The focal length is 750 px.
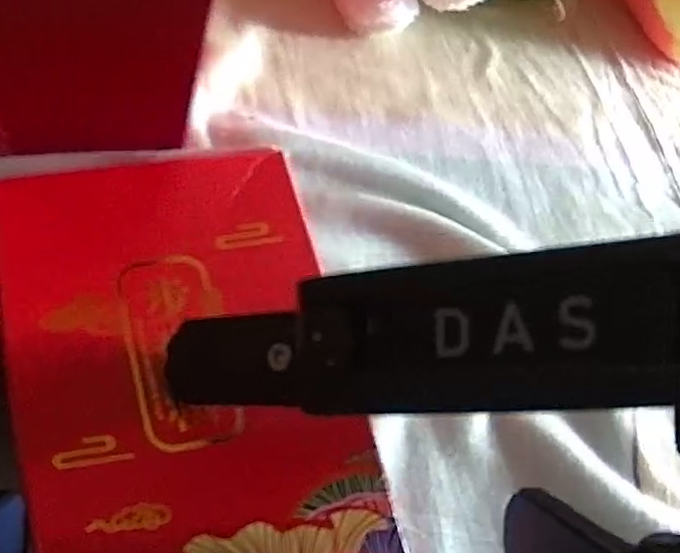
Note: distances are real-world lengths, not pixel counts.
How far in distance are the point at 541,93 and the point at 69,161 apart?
195 mm

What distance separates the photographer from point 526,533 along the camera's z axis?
0.427 feet

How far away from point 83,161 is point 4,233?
0.097ft

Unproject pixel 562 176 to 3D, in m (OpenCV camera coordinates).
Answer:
(0.084, -0.038, 0.272)

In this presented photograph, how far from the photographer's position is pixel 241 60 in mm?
256

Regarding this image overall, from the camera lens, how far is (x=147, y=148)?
178 mm

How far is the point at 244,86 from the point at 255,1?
4.6 centimetres

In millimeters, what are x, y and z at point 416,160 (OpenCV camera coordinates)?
(26, -40, 255)

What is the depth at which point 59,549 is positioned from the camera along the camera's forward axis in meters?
0.124

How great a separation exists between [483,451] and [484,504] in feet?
0.051

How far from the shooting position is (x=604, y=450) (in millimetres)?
223

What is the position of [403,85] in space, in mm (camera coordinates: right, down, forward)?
(24, -70, 272)

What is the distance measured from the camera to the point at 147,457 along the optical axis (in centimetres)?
13.5

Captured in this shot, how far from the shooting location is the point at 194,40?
0.151m

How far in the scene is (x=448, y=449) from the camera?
0.208 meters

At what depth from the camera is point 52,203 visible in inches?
6.29

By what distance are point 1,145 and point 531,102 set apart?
0.202 meters
